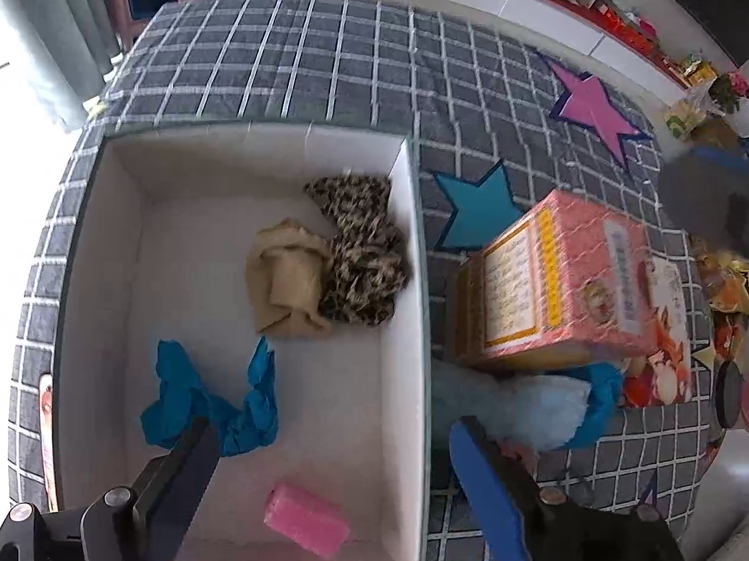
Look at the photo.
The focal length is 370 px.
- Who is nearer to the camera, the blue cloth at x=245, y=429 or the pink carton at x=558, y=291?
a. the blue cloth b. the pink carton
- b.
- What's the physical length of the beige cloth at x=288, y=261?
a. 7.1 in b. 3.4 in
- b.
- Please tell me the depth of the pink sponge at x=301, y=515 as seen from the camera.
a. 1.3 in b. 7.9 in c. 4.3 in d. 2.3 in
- b.
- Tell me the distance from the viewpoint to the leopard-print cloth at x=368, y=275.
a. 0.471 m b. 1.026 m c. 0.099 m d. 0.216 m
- d.
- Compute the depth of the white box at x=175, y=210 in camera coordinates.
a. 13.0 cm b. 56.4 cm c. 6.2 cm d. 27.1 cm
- d.
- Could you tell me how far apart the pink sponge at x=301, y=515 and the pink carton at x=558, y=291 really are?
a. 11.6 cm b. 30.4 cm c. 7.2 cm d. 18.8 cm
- d.
